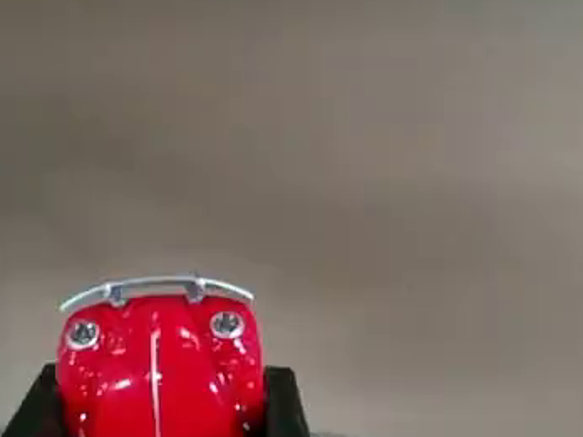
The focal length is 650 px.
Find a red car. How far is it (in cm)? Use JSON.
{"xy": [159, 354], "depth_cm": 13.7}
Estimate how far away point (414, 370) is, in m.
0.397
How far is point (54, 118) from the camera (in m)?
0.353
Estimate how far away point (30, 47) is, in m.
0.343
